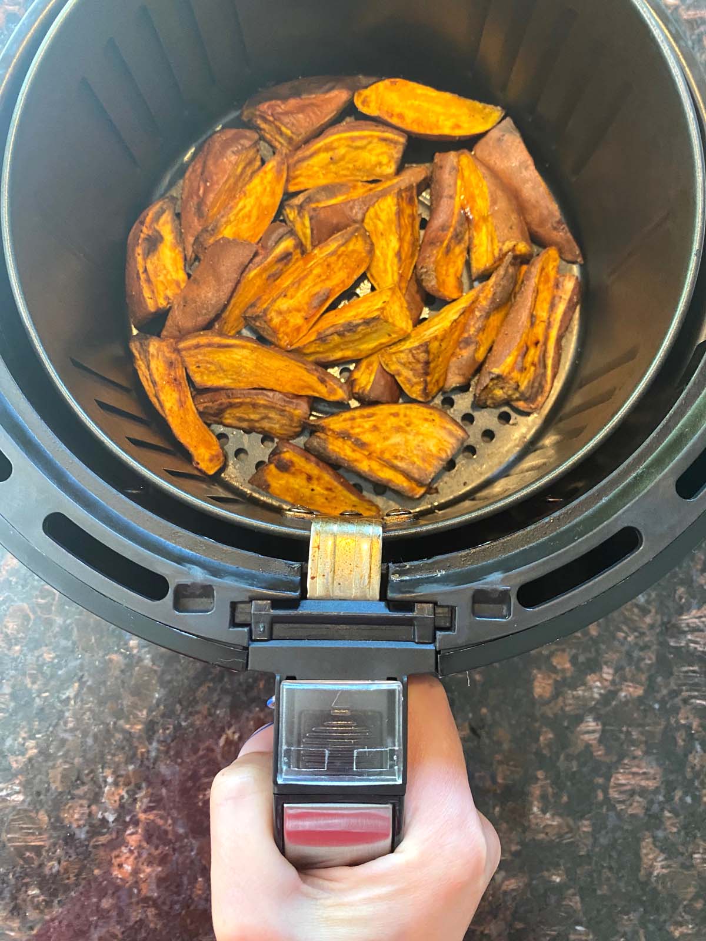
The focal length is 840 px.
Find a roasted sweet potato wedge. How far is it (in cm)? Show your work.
Position in the image: (254, 368)
Endpoints: (179, 351), (345, 387)
Span in pixels = sqrt((345 - 179)**2 + (387 - 351)**2) = 170 px
Physical span ~ 7.0 cm
Depth = focal length * physical span / span in pixels = 840 * 7.0 / 170 = 34.6 cm
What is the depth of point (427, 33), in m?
0.356
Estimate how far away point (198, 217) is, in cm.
36.6
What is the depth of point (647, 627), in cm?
35.0
